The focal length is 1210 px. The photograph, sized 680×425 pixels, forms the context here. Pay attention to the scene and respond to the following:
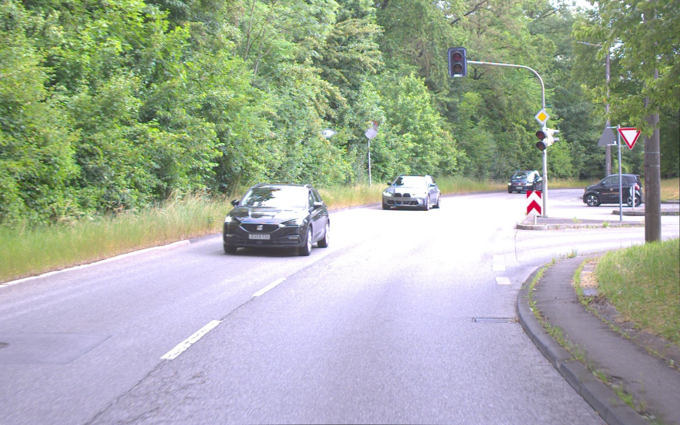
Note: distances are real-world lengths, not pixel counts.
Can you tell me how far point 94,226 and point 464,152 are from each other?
51342mm

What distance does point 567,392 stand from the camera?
928 centimetres

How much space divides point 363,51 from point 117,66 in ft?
94.5

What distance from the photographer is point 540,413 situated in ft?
27.7

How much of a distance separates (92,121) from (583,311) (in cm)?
1346

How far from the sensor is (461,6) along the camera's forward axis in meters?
74.4

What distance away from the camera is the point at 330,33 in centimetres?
4446

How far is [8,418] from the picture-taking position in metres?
7.86

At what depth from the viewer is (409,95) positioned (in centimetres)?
6622

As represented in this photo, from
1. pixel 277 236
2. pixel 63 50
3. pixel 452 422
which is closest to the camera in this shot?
pixel 452 422

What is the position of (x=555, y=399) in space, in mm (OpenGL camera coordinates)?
(1613, -1411, -9005)

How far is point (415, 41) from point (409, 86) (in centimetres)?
1244

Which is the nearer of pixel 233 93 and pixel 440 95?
pixel 233 93

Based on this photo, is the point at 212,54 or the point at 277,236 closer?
the point at 277,236

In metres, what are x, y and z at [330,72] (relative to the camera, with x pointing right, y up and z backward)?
(-0.30, 5.31, -47.85)

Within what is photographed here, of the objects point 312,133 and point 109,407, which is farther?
point 312,133

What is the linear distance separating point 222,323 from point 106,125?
11576 mm

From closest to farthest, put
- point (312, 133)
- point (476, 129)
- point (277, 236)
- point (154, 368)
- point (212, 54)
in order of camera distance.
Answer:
point (154, 368) < point (277, 236) < point (212, 54) < point (312, 133) < point (476, 129)

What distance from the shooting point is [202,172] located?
108 feet

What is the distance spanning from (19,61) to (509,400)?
1517 cm

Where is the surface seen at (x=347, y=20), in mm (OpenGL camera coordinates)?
(453, 8195, -53360)

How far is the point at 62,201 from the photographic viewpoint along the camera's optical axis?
22134 millimetres

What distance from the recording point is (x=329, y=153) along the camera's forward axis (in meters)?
45.9
